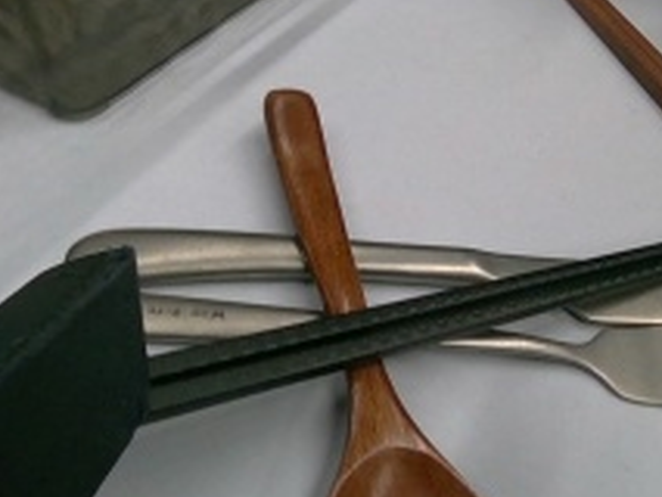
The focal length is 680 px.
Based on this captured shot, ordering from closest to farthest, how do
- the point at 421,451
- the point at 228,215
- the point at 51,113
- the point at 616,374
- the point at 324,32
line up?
the point at 421,451
the point at 616,374
the point at 228,215
the point at 51,113
the point at 324,32

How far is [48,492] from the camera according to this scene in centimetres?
7.3

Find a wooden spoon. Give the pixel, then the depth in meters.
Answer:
[352, 374], 0.152 meters

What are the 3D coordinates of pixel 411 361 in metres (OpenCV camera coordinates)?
(0.021, 0.028, 0.168)

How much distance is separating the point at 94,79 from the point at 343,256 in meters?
0.10

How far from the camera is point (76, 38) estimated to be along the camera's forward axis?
204 mm

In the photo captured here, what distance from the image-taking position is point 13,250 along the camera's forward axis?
7.37 inches

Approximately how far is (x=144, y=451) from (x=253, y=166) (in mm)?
95

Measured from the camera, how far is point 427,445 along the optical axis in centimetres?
14.3

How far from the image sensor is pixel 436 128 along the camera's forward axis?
23.0cm

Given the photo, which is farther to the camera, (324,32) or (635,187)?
(324,32)

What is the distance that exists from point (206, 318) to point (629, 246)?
0.13 m

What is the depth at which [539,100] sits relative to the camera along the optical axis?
244 mm

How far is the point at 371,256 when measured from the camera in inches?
7.27

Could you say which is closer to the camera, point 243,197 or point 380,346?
point 380,346

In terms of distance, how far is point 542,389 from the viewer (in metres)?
0.17

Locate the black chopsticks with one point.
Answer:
(477, 312)

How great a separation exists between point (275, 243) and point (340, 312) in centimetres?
3.3

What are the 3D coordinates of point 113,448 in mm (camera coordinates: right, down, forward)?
(-27, 25, 87)
